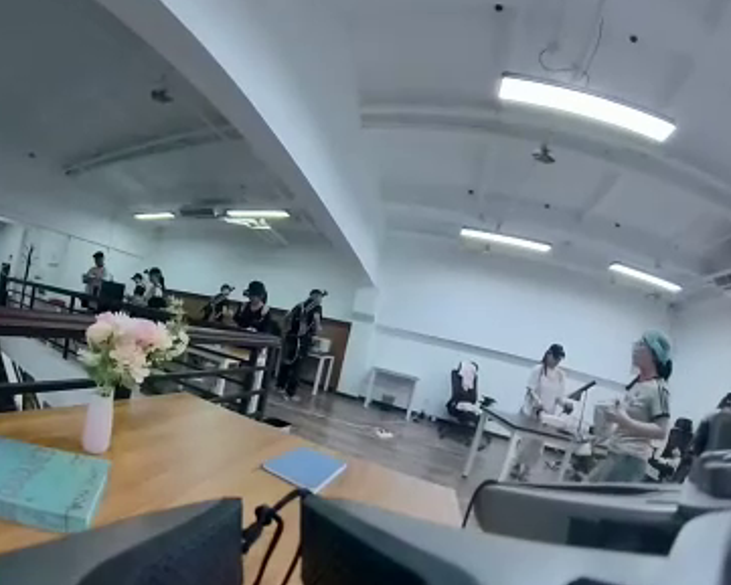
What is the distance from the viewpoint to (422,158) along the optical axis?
150.33 inches

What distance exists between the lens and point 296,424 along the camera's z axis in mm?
3133

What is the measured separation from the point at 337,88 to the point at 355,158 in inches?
34.38

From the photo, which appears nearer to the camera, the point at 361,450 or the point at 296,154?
the point at 296,154

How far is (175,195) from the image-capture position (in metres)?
4.881

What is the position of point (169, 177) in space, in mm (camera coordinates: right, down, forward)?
(-3028, -2044, 4267)

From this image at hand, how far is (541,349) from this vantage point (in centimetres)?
512.0

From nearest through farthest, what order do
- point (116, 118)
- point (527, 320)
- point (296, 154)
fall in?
point (296, 154) < point (116, 118) < point (527, 320)

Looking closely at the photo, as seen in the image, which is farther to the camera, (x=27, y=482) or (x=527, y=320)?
(x=527, y=320)

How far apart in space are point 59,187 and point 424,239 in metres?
6.503

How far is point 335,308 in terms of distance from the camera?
557.9 cm

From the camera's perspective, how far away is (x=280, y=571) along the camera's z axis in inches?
11.57

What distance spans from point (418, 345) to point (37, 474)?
5.389m

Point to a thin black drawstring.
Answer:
[266,517]

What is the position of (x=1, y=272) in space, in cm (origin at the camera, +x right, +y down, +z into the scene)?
(-545.9, -68.0, 264.2)

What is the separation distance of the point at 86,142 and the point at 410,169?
15.009ft

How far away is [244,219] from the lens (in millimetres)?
4915

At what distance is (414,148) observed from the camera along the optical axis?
3.649 m
